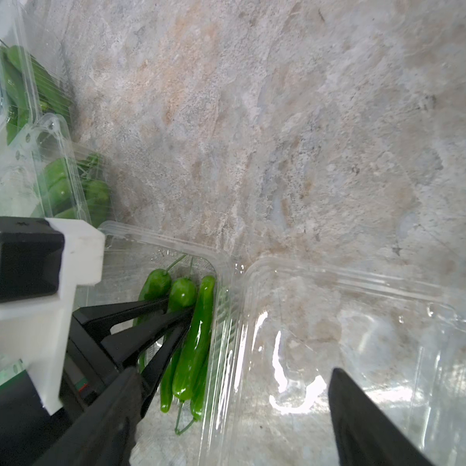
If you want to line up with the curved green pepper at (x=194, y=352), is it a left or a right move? Left.
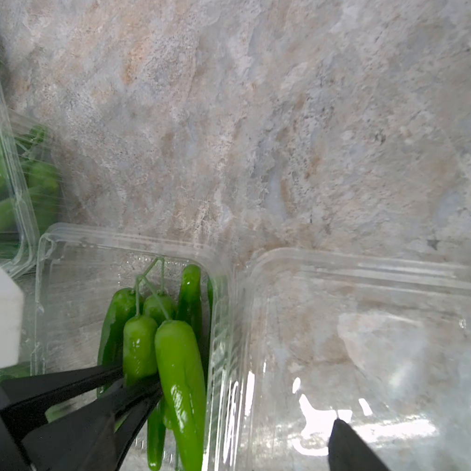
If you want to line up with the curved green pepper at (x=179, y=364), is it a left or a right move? Left.
